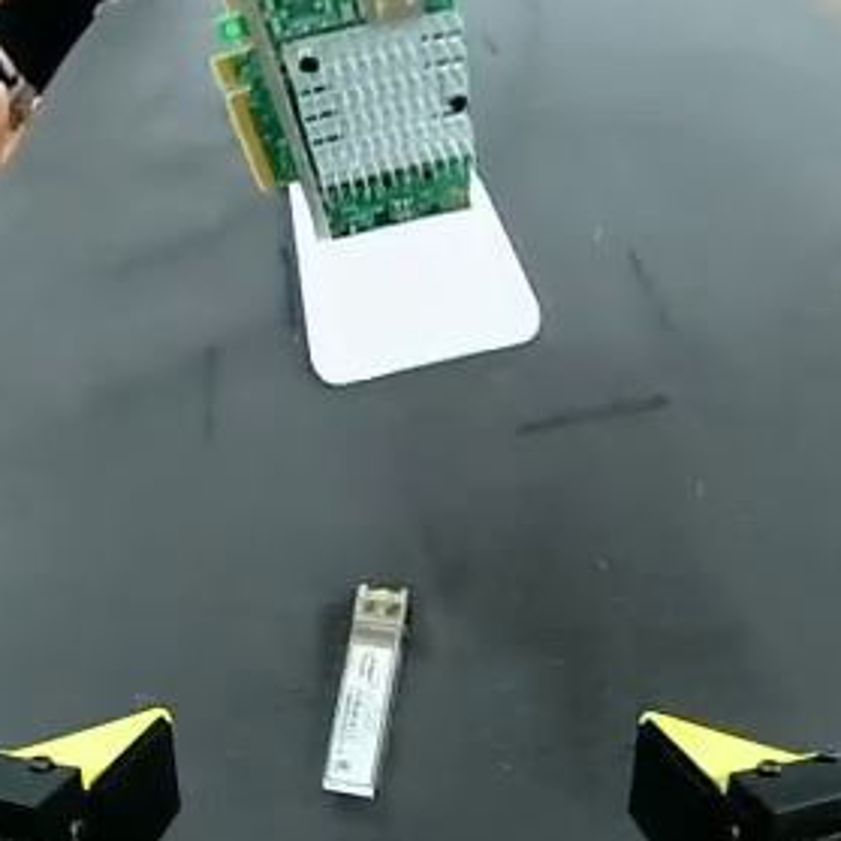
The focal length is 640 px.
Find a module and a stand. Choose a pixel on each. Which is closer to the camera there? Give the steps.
Module: at (366, 691), depth ≈ 15.9 cm
Stand: at (417, 296), depth ≈ 22.2 cm
Depths: 15.9 < 22.2
Closer to the camera: module
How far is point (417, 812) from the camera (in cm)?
15.1
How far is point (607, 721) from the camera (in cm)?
15.5
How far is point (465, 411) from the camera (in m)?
0.202
